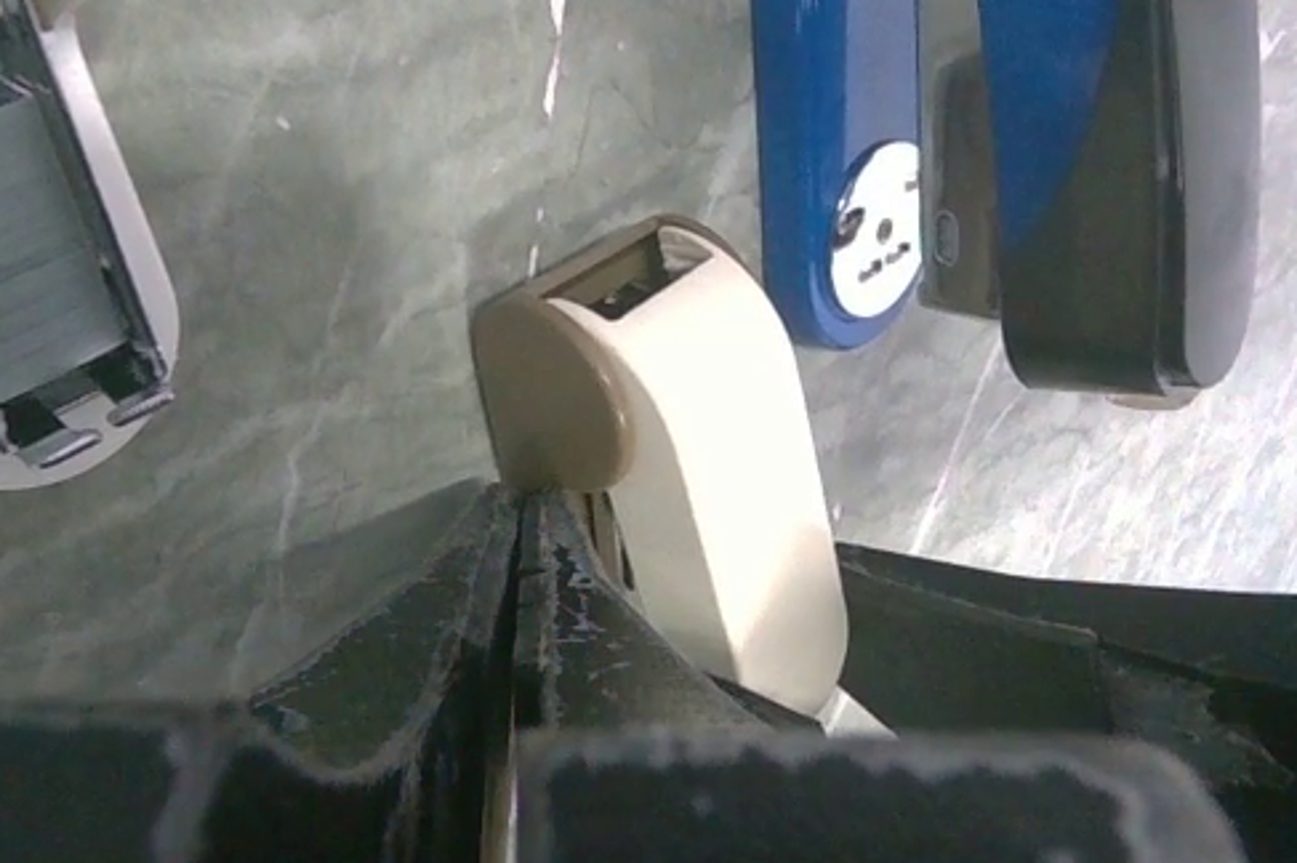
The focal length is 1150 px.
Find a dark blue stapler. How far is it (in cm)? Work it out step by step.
Pixel: (1016, 179)
Endpoints: (757, 61), (1258, 61)
Span in the image = 1258 − 757 = 501 px
Real span ≈ 6.2 cm
Depth = focal length × real span ÷ span in the image = 1150 × 6.2 ÷ 501 = 14.2 cm
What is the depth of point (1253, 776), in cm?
12.3
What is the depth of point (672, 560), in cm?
13.7
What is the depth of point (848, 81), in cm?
16.5
